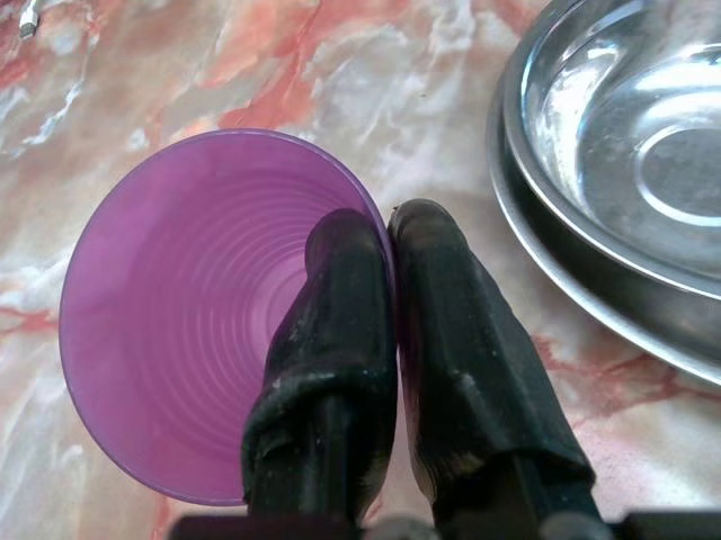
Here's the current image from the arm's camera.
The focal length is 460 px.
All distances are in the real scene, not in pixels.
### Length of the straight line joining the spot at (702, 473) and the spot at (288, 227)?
About 14.0 cm.

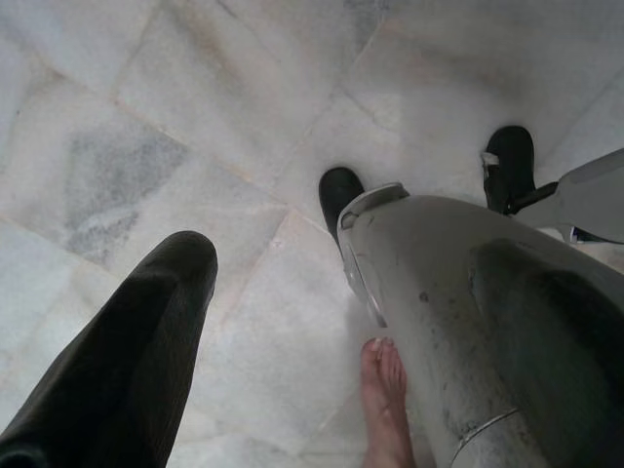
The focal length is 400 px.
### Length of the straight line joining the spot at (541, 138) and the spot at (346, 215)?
About 38.2 cm.

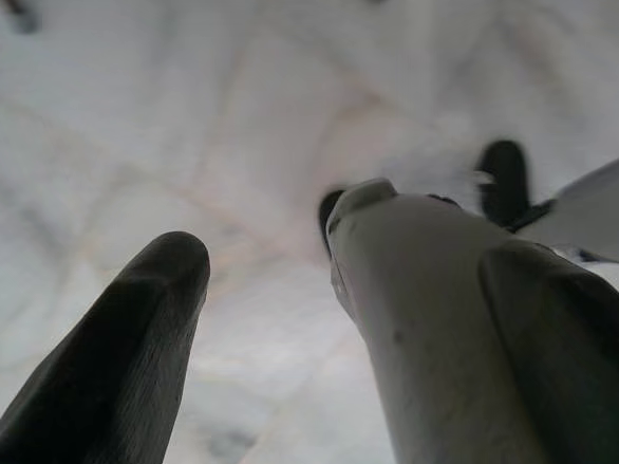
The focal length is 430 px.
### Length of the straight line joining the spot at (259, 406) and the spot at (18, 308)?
About 38.2 cm.

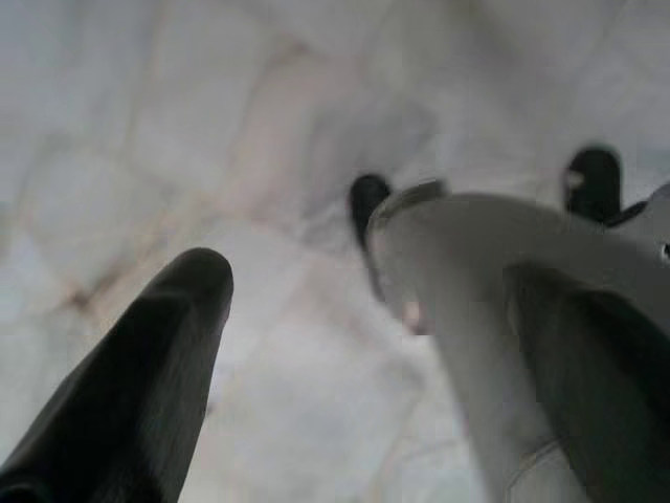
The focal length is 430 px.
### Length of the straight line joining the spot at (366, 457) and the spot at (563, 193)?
About 48.3 cm.

